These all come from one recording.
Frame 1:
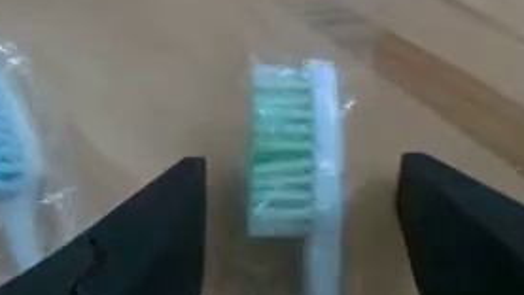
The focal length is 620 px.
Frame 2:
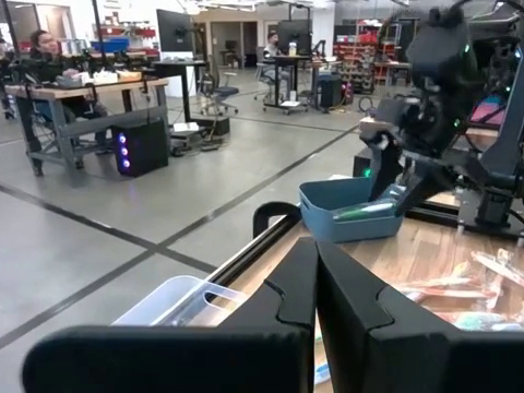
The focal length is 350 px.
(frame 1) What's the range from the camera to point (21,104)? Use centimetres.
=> 11.7
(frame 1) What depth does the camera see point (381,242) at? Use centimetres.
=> 10.6
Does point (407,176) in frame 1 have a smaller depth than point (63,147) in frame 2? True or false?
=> true
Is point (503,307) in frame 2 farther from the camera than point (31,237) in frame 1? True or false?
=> true
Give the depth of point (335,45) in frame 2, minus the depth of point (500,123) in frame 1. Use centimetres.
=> 538.6
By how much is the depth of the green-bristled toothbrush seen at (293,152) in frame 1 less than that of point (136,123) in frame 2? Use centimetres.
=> 337.2
